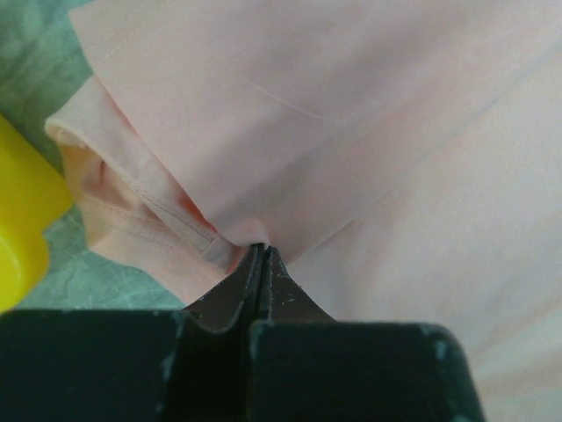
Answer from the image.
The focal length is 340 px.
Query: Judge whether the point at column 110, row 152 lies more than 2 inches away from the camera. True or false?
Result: true
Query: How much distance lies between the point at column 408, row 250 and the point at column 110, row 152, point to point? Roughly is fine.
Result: 6 inches
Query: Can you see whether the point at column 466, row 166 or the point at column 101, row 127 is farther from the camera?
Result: the point at column 466, row 166
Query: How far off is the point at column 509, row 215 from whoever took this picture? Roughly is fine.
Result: 6 inches
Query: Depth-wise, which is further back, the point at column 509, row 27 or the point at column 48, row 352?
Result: the point at column 509, row 27
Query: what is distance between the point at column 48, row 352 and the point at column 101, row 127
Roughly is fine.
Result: 5 inches
